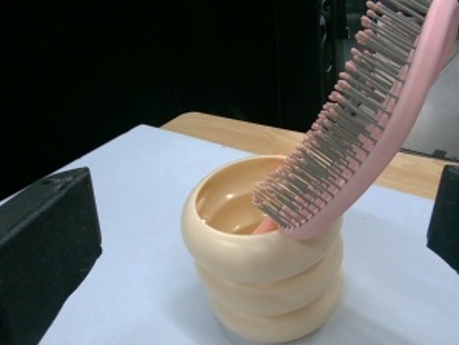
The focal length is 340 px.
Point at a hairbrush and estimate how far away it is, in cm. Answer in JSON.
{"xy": [364, 116], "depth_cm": 11.7}
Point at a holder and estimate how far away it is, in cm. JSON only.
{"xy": [264, 251], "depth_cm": 17.7}
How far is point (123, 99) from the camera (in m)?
1.230
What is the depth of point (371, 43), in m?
0.115
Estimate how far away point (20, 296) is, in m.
0.061
